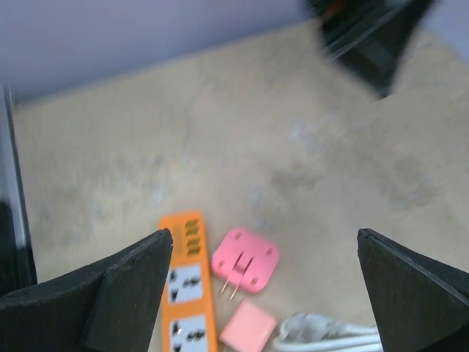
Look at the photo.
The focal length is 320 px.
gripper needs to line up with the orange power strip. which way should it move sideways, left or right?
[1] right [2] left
2
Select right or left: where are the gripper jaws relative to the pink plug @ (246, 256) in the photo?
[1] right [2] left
1
